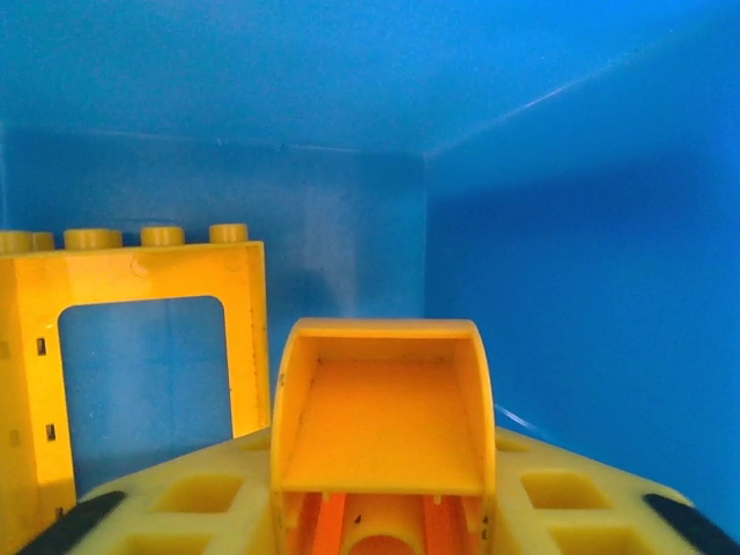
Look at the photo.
> Turn the image upside down: which of the orange-yellow curved brick at (382, 429) or the yellow frame brick at (152, 290) would now appear higher?
A: the orange-yellow curved brick
B: the yellow frame brick
A
> If the orange-yellow curved brick at (382, 429) got shoved away from the yellow frame brick at (152, 290), would it move to the right from the camera's view?
A: no
B: yes
B
> Suppose the yellow frame brick at (152, 290) gets bumped leftward in the photo. Does that move it toward the centre?
A: no
B: yes
A
> If the orange-yellow curved brick at (382, 429) and the yellow frame brick at (152, 290) were towed in a line straight toward the camera, would the yellow frame brick at (152, 290) be in front?
A: no
B: yes
A
> With only the camera's flash lighting them and equally reflective surfaces, which should I tell someone will look brighter, the yellow frame brick at (152, 290) or the orange-yellow curved brick at (382, 429)?
A: the yellow frame brick
B: the orange-yellow curved brick
B
